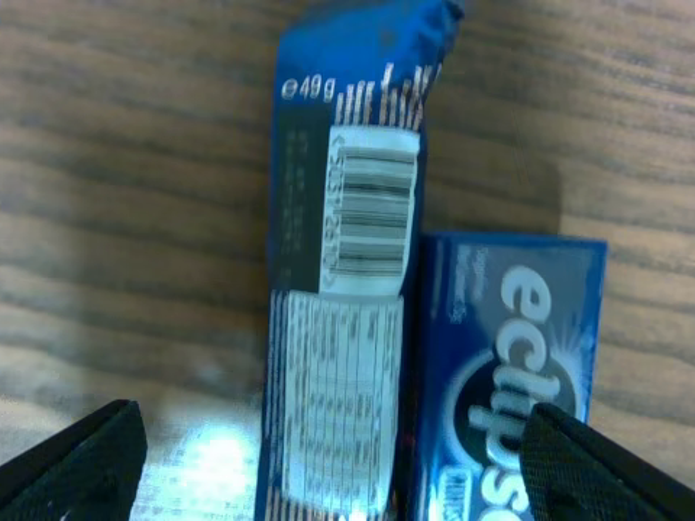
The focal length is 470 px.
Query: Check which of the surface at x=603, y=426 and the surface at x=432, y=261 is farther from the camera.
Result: the surface at x=603, y=426
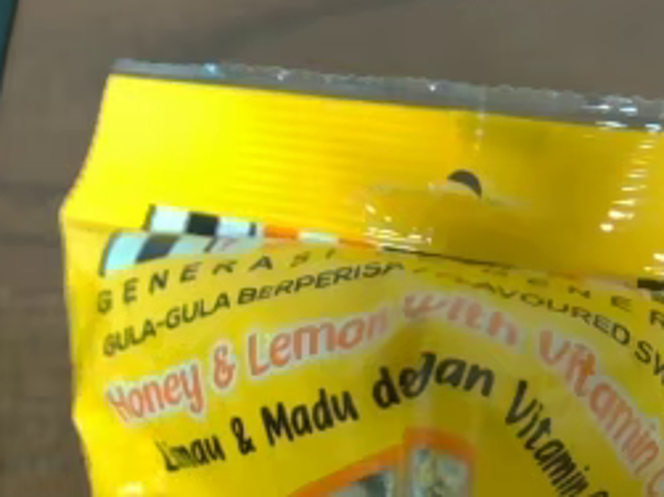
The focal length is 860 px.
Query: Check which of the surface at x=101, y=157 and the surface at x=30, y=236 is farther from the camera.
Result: the surface at x=30, y=236
